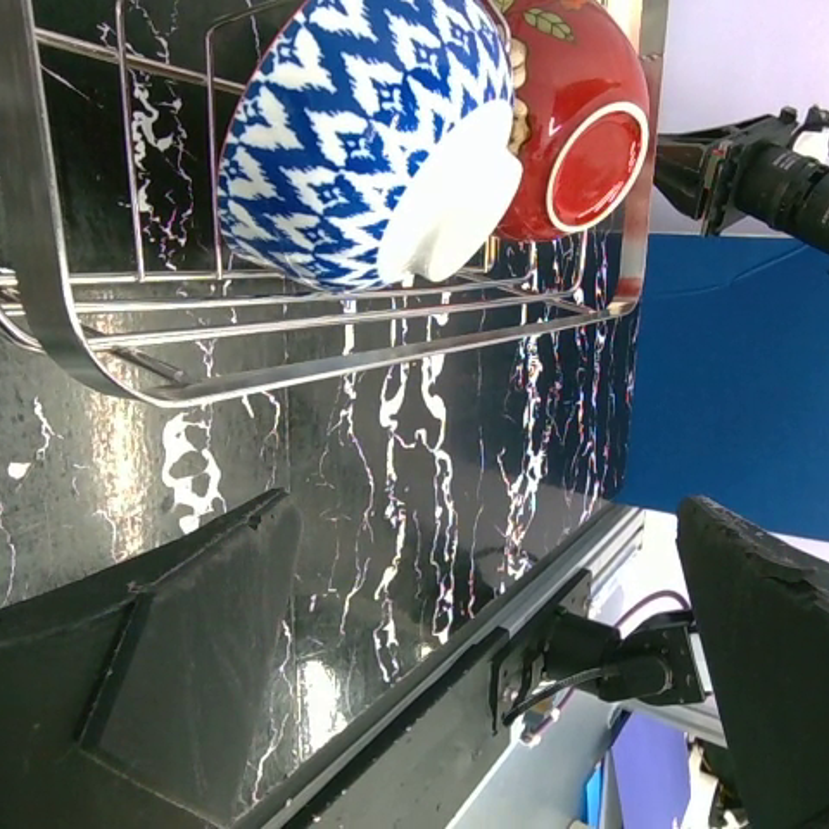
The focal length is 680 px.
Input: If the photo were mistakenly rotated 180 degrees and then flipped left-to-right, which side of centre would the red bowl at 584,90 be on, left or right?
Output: right
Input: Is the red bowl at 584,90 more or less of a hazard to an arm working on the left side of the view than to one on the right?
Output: less
